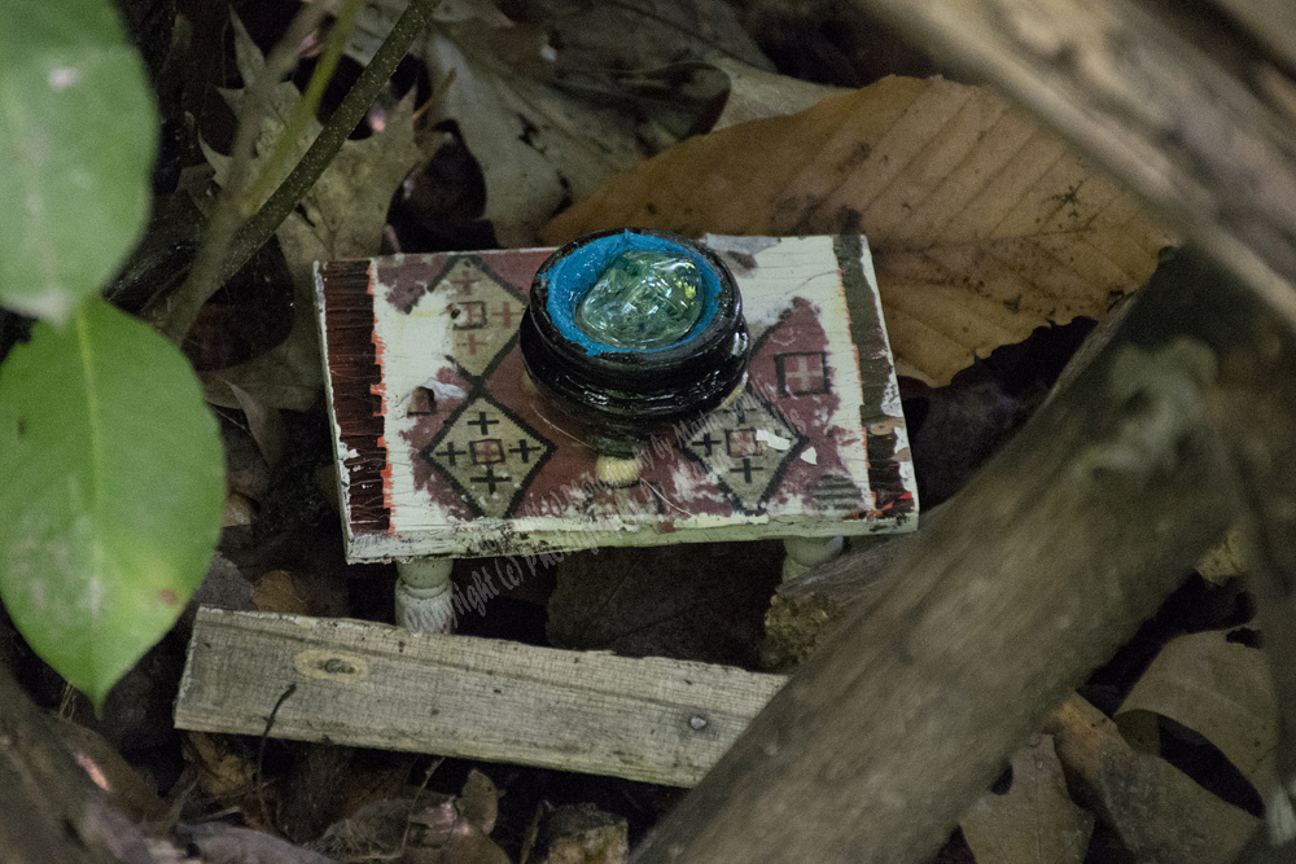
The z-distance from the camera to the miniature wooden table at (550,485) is 29.2 cm.
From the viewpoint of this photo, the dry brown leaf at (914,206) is 33.3 cm away.
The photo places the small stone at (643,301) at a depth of 28.3 cm.
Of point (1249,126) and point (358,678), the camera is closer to point (1249,126).
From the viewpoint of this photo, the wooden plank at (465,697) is 29.3 cm away.
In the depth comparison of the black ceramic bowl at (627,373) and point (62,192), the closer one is point (62,192).
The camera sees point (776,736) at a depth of 21.4 cm.
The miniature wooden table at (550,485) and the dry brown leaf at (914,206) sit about 9.5 cm from each other.
